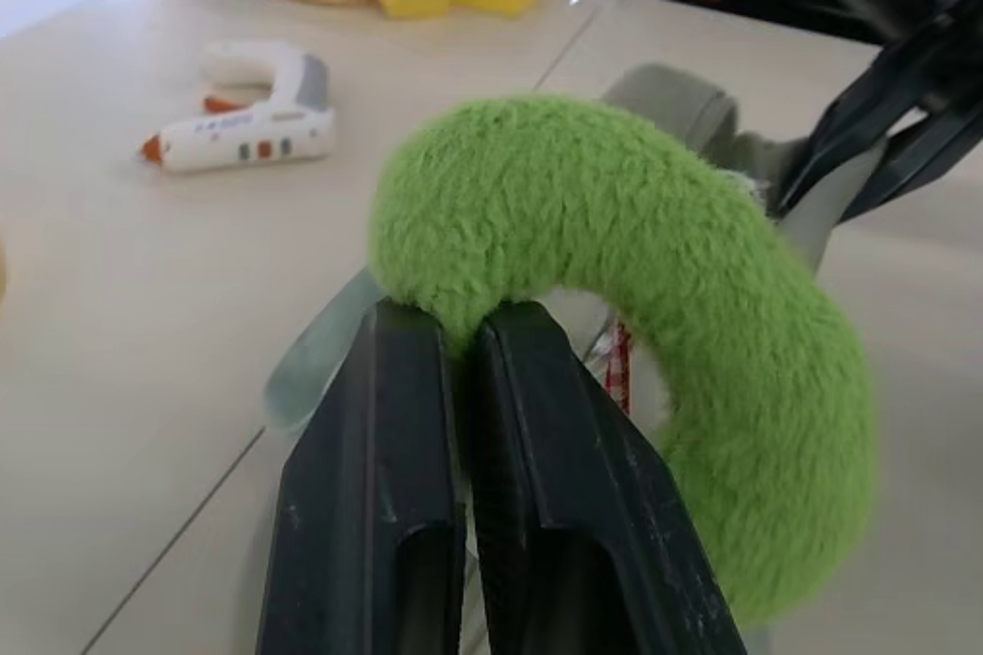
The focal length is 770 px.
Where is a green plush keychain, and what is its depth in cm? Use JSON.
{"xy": [628, 313], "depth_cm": 9.2}
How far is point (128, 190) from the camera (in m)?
0.440
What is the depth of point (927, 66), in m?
0.228
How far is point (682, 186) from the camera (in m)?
0.088
